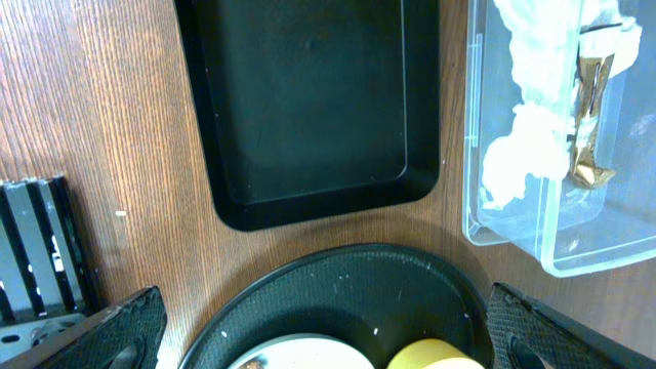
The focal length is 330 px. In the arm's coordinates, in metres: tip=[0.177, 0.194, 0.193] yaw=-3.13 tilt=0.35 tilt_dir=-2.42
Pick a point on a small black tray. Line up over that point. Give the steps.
Small black tray: at (315, 73)
Where the gripper would land: (265, 170)
Gap right in the picture ≈ 0.043 m
Gap up in the picture ≈ 0.082 m
Picture right, in the arm's axes = (cos(yaw), sin(yaw)) = (cos(-3.13), sin(-3.13)) = (-1.000, -0.012)
Picture up, in the arm's axes = (-sin(yaw), cos(yaw)) = (0.012, -1.000)
Move = gap right × picture right + gap up × picture up = 0.043 × (-1.000, -0.012) + 0.082 × (0.012, -1.000) = (-0.042, -0.083) m
New position = tip + move = (0.177, 0.194) + (-0.042, -0.083) = (0.135, 0.111) m
Distance to move = √((-0.042)² + (-0.083)²) = 0.093 m
Lined up to begin with (within 0.02 m)? 0.093 ≥ 0.02, so no
